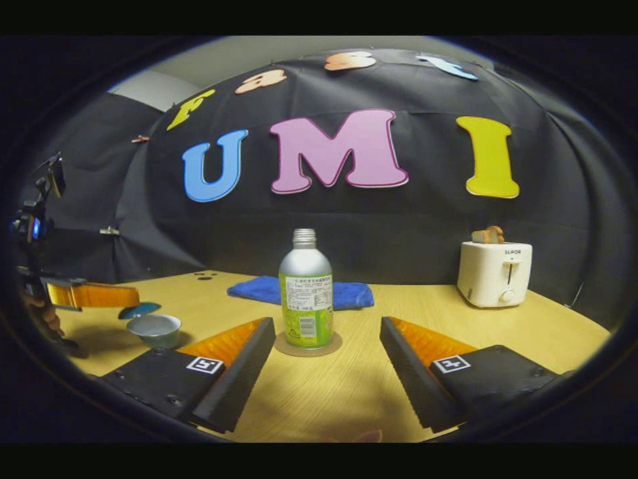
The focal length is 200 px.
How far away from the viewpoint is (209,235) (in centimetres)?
70.1

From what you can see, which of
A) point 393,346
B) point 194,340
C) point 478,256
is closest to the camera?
point 393,346

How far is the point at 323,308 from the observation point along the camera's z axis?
23.1 centimetres

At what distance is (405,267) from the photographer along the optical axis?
524 mm

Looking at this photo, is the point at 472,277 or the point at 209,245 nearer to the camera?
the point at 472,277

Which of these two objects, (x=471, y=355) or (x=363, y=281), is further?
(x=363, y=281)

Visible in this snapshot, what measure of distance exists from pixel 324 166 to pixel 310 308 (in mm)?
451

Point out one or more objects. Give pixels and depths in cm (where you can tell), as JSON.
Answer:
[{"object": "white toaster", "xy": [494, 273], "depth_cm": 26.6}, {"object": "water bottle", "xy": [306, 300]}, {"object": "open teacup", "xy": [153, 329]}]

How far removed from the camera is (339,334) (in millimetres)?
271

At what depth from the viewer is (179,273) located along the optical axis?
717mm

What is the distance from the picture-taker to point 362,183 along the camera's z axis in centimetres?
51.6

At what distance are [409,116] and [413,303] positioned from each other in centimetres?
58.8

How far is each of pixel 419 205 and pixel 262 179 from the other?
47.8 cm

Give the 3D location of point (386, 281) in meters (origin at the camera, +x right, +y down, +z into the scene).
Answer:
(0.193, 0.135, 0.542)

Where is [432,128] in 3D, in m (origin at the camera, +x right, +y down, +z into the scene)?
(0.327, -0.390, 0.420)

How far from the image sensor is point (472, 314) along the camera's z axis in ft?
0.860

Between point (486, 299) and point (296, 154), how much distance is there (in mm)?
637

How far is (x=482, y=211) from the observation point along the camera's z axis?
420 millimetres
